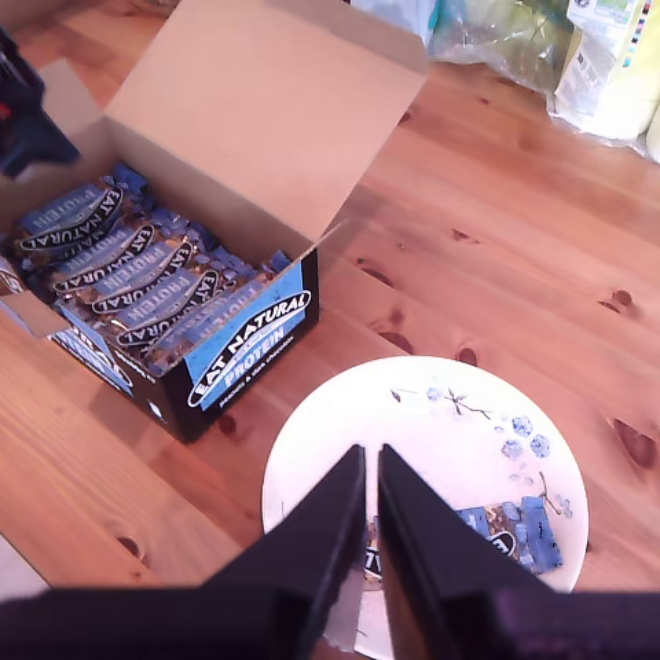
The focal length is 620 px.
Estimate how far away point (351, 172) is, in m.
0.43
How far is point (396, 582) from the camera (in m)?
0.10
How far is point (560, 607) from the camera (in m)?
0.06
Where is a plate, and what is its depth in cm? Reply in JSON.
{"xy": [476, 439], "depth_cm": 42.3}
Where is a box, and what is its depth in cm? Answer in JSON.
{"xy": [259, 106], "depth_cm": 46.3}
